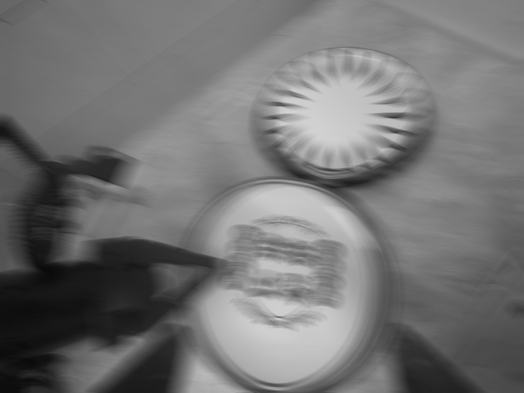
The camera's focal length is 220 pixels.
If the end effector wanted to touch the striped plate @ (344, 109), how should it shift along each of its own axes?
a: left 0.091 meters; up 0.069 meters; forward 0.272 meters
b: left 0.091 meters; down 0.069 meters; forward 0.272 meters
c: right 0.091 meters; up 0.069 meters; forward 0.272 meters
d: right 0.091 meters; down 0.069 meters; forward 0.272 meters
c
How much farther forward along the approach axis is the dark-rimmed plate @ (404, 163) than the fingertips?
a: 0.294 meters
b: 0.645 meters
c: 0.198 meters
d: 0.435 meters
c
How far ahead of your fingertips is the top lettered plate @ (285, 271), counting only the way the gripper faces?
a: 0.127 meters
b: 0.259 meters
a
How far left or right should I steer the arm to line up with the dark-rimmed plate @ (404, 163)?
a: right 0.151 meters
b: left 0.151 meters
a
